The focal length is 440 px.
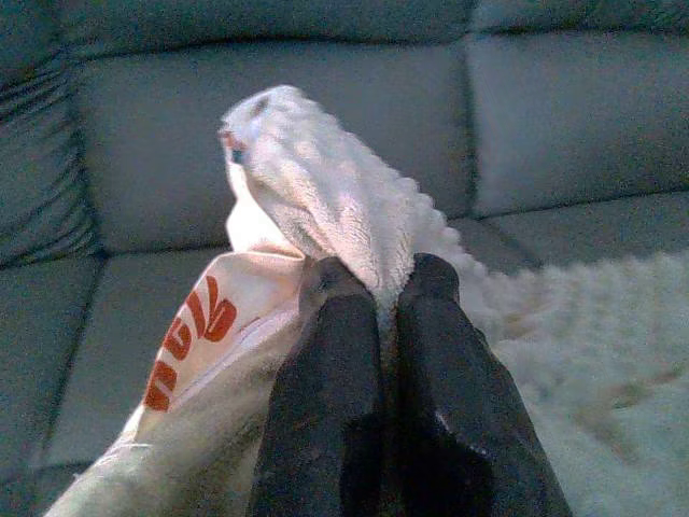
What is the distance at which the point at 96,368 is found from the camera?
404 millimetres

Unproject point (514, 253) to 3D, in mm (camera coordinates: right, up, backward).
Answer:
(228, 5, -598)

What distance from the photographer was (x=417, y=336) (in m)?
0.070

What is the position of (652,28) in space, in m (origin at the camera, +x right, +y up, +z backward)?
(0.553, 0.414, -0.786)

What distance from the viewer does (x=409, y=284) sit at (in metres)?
0.084

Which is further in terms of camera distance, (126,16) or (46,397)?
(126,16)

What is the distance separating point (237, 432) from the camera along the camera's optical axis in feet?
0.252

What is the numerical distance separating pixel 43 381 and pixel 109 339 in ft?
0.210

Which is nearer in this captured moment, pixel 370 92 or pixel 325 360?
pixel 325 360

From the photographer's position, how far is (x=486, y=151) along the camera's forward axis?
0.678 metres

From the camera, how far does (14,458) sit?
1.089ft

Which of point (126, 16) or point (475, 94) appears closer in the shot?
point (126, 16)

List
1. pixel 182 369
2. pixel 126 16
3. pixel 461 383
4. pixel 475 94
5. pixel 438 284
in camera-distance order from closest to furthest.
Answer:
pixel 461 383
pixel 438 284
pixel 182 369
pixel 126 16
pixel 475 94

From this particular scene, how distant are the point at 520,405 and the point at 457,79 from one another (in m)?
0.673

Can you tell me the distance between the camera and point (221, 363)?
0.359 feet

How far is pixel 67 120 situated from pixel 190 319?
53.6 centimetres

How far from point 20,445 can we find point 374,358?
40.1 centimetres

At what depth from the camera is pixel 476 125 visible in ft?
2.211

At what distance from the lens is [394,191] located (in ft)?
0.370

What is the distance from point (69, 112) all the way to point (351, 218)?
582 millimetres

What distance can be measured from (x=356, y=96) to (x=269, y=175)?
51.6 centimetres

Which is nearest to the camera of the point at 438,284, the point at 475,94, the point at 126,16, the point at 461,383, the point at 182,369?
the point at 461,383

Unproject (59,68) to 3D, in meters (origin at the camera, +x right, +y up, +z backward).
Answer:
(-0.347, 0.227, -0.523)
